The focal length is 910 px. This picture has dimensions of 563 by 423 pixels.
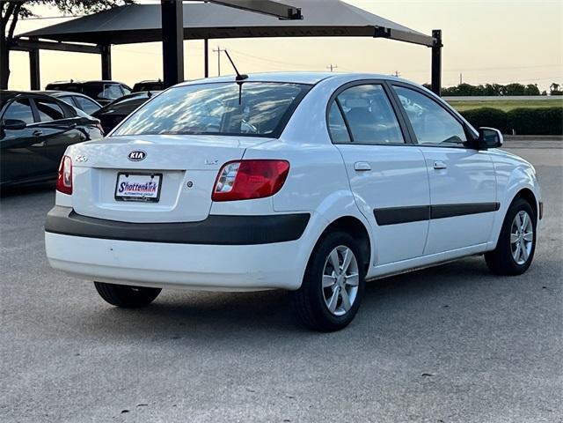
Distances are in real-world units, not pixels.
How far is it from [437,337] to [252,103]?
1.94m

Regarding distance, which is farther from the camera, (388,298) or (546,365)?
(388,298)

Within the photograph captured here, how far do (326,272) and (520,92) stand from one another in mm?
68402

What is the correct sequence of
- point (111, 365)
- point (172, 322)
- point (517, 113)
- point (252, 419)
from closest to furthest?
point (252, 419), point (111, 365), point (172, 322), point (517, 113)

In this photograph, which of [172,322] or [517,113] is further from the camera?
[517,113]

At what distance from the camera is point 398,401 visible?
4453 mm

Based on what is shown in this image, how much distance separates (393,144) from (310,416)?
2.73 metres

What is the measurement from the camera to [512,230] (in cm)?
768

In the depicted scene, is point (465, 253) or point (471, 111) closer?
point (465, 253)

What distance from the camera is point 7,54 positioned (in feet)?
94.9

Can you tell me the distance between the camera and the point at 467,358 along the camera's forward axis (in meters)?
5.20

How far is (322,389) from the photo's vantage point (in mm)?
4609

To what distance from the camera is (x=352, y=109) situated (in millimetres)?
6266

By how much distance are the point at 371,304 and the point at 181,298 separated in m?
1.42

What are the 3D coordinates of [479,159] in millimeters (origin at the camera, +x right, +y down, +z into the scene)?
(1584, -418, 7297)

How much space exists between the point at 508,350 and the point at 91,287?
3398mm

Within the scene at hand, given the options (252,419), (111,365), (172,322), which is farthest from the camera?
(172,322)

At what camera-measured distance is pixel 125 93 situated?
2688 centimetres

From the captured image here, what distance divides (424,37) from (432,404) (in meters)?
22.2

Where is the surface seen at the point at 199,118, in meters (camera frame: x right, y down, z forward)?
(-0.55, -0.62, 6.10)

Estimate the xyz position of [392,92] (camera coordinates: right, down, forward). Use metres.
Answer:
(0.82, -0.88, 6.72)

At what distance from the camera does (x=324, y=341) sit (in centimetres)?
553

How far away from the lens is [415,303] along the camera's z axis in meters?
6.65
